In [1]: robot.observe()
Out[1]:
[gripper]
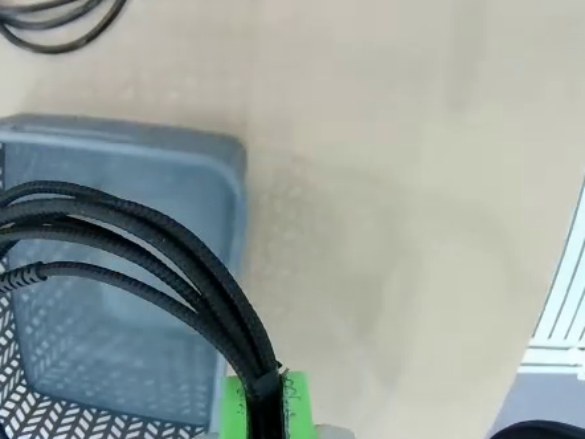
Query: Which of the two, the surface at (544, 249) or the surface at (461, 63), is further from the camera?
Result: It's the surface at (544, 249).
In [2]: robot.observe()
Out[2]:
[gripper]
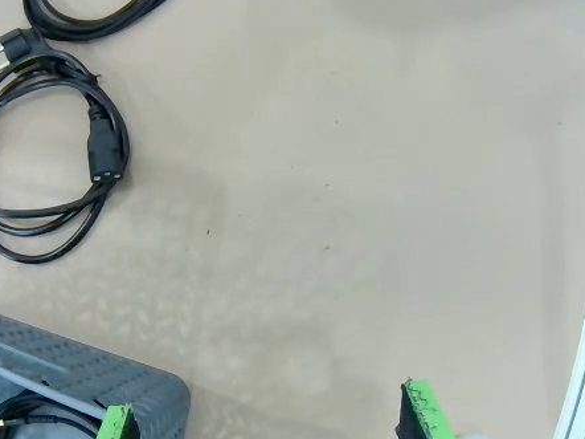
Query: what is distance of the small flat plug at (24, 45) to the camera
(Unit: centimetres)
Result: Its depth is about 33.1 cm.
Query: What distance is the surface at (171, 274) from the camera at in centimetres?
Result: 33.3 cm from the camera.
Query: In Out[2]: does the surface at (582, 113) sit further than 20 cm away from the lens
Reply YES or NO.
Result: YES
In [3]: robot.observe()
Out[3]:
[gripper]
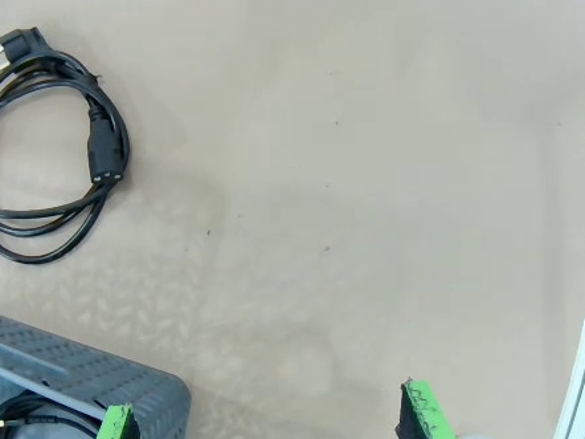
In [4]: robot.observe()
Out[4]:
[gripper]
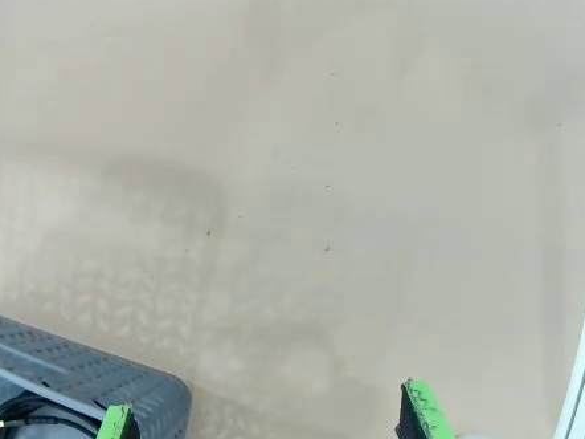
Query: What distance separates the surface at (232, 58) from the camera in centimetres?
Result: Roughly 34.7 cm.
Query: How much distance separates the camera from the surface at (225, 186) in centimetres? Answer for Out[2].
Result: 33.7 cm.
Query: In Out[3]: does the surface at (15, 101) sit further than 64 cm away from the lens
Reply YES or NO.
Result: NO
